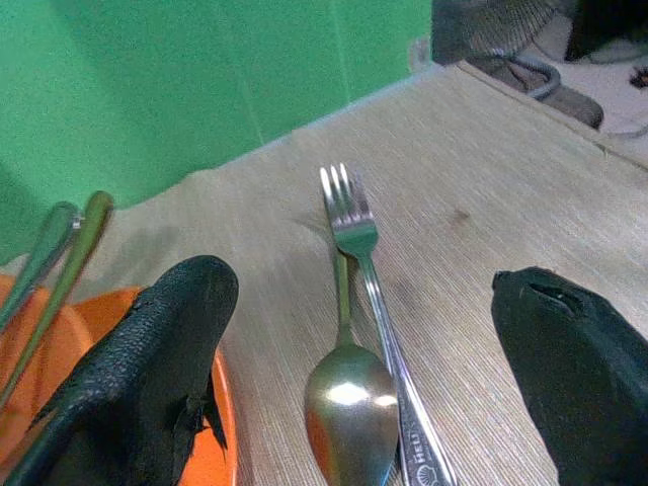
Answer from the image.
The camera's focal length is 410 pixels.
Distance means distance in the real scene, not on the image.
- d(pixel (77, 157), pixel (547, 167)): 30.8 cm.
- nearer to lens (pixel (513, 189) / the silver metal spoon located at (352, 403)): The silver metal spoon located at (352, 403).
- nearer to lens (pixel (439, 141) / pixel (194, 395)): Pixel (194, 395).
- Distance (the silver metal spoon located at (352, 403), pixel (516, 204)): 15.2 cm.
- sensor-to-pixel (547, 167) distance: 26.0 cm.
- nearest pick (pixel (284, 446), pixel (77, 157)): Pixel (284, 446).
